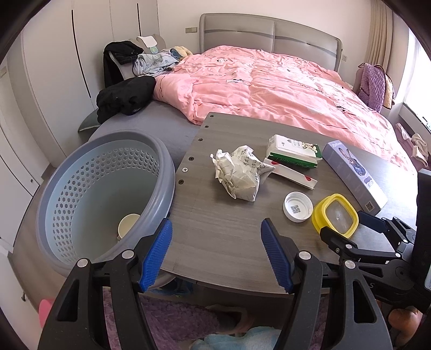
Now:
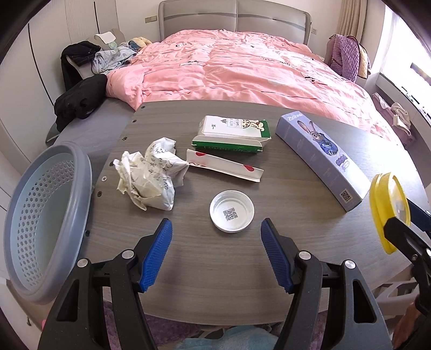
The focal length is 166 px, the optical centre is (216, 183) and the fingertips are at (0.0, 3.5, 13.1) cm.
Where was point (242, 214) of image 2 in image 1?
[303, 210]
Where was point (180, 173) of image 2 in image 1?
[264, 174]
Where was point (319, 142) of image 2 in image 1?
[353, 165]
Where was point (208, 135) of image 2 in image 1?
[280, 149]
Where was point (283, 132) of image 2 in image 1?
[328, 155]
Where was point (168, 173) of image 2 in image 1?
[259, 172]
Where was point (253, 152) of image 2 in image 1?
[309, 167]
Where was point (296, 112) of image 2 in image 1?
[337, 141]
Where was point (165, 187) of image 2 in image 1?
[256, 182]
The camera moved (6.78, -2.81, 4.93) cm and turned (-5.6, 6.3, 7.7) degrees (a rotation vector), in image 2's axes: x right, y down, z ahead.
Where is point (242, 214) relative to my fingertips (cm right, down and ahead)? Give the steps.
Same point in image 1: (303, 210)
Lens distortion: too large to triangulate
Depth by eye ≈ 15.5 cm
Right of the camera = (x − centre x) × depth ÷ focal length = (242 − 216) × 15.5 ÷ 166 = 2.4 cm
Down from the camera = (y − centre y) × depth ÷ focal length = (214 − 183) × 15.5 ÷ 166 = 2.9 cm
Offset = (right, down, depth) − fingertips = (2.4, 2.9, 15.5) − (0.0, 3.5, 13.1) = (2.4, -0.6, 2.4) cm
Between the fingers? no
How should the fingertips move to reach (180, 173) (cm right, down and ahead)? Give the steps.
Same point in image 1: (264, 174)
Lens distortion: small
With the camera's turn undone = (264, 174) rotated by (5.6, -6.3, -7.7) degrees = (243, 153)
Shift in x = 243 − 180 = 63 px
Pixels from centre = 243 − 216 = 27 px
Depth = (focal length × move right − pixels from centre × move ahead) ÷ shift = (166 × 6.78 − 27 × 4.93) ÷ 63 = (1125.48 − 133.11) ÷ 63 = 992.37 ÷ 63 = 15.8 cm
Right of the camera = (x − centre x) × depth ÷ focal length = (180 − 216) × 15.8 ÷ 166 = -3.4 cm
Down from the camera = (y − centre y) × depth ÷ focal length = (173 − 183) × 15.8 ÷ 166 = -1.0 cm
Offset = (right, down, depth) − fingertips = (-3.4, -1.0, 15.8) − (0.0, 3.5, 13.1) = (-3.4, -4.5, 2.7) cm
Between the fingers? no
